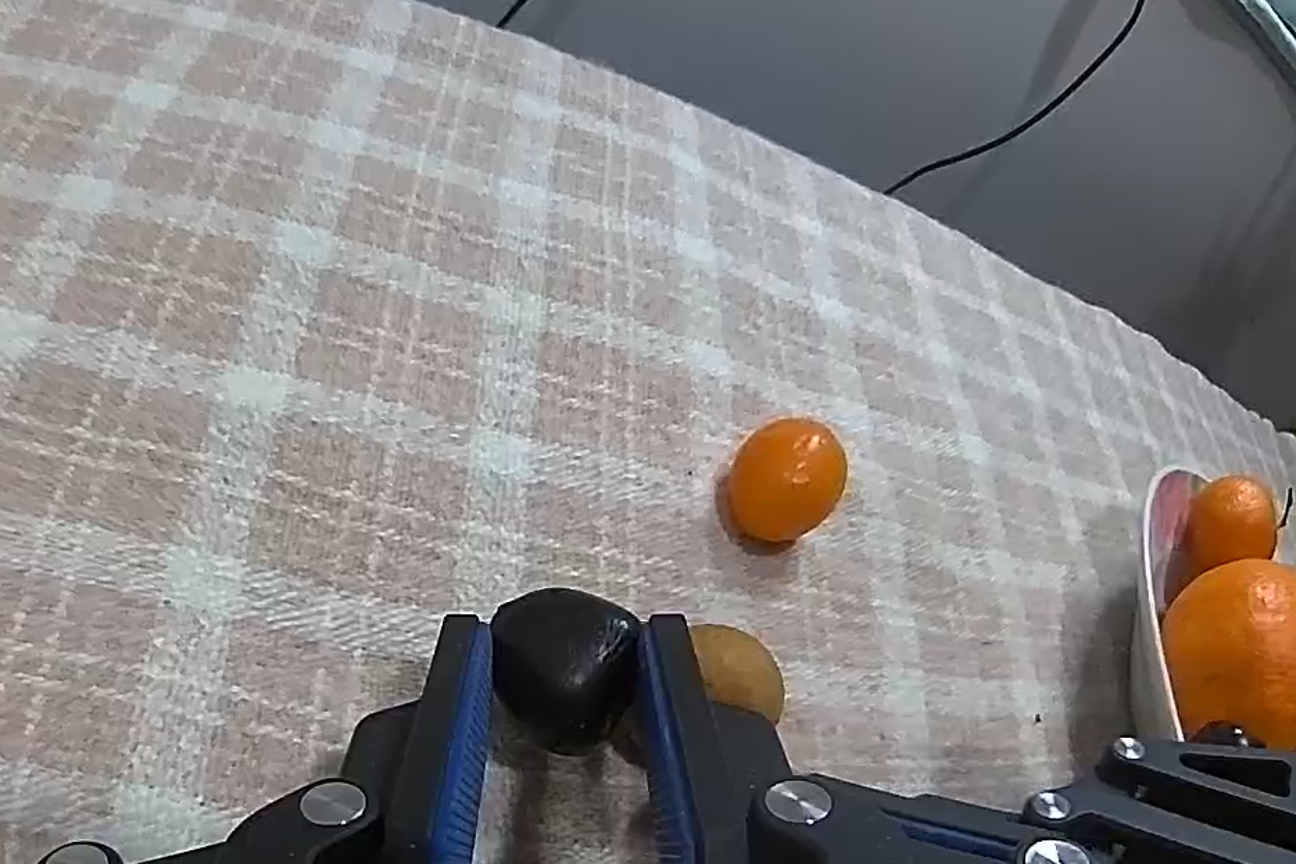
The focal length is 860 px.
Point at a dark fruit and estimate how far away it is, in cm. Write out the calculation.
Location: (562, 648)
Edges: (566, 588), (566, 752)
Apparent span = 752 - 588 = 164 px
Real span ~ 2.6 cm
Distance = focal length * real span / apparent span = 860 * 2.6 / 164 = 13.6 cm
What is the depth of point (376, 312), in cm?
16.9
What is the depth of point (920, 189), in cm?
49.4
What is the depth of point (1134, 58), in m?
0.40
